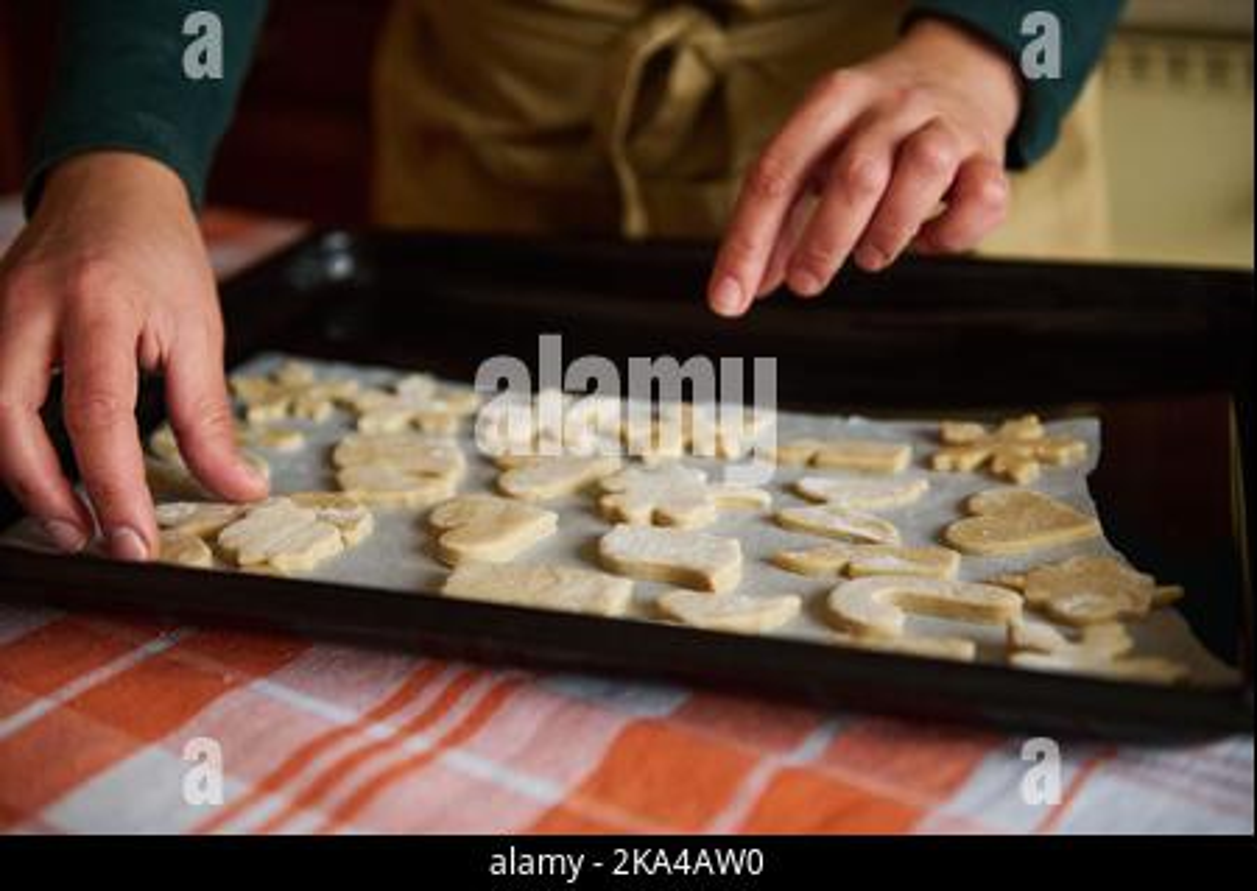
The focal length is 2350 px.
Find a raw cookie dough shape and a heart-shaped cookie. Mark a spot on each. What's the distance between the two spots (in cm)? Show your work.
Raw cookie dough shape: at (540, 587), depth ~ 74.9 cm
Heart-shaped cookie: at (1018, 523), depth ~ 79.4 cm
Gap in the image plane ~ 16.1 cm
Depth gap = 79.4 - 74.9 = 4.5 cm
Distance = sqrt(gap in the image plane**2 + depth gap**2) = sqrt(16.1**2 + 4.5**2) = 16.7 cm
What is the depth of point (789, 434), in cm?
89.5
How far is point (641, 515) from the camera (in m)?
0.814
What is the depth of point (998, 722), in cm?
65.7
